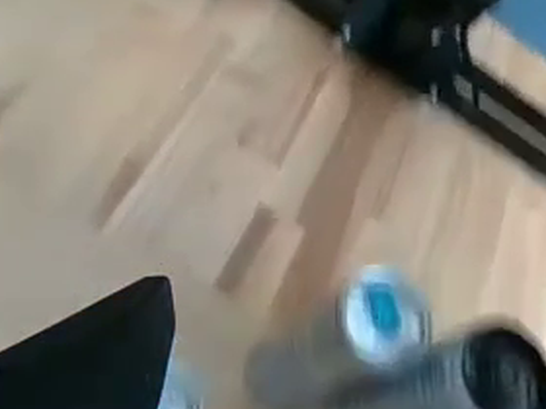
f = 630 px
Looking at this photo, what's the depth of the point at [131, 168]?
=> 489 millimetres.
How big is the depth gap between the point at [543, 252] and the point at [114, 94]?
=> 106 millimetres.
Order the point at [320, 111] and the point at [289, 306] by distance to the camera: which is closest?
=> The point at [289, 306].
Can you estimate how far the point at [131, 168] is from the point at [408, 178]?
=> 254 millimetres.
